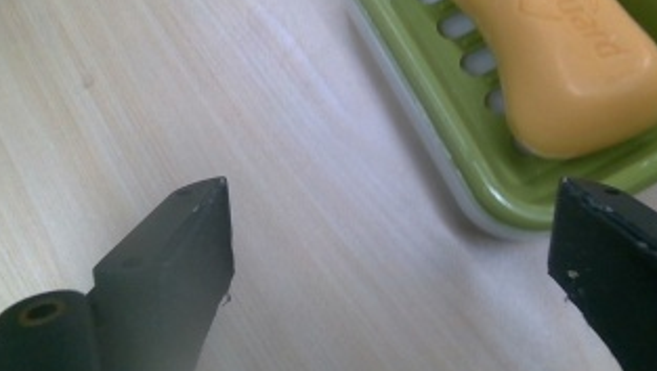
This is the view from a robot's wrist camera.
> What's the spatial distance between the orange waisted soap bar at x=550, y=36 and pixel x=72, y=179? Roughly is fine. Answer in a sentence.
As the crow flies, the orange waisted soap bar at x=550, y=36 to pixel x=72, y=179 is 18 cm.
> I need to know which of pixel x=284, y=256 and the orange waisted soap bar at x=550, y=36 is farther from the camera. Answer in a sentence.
Comparing the orange waisted soap bar at x=550, y=36 and pixel x=284, y=256, the more distant object is pixel x=284, y=256.
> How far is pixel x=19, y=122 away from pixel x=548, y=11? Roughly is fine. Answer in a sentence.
The segment joining pixel x=19, y=122 and pixel x=548, y=11 has a length of 21 cm.
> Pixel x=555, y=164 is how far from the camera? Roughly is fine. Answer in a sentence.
Judging by eye, pixel x=555, y=164 is 15 cm from the camera.
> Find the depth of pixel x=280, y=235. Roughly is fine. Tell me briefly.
Pixel x=280, y=235 appears at a camera distance of 17 cm.
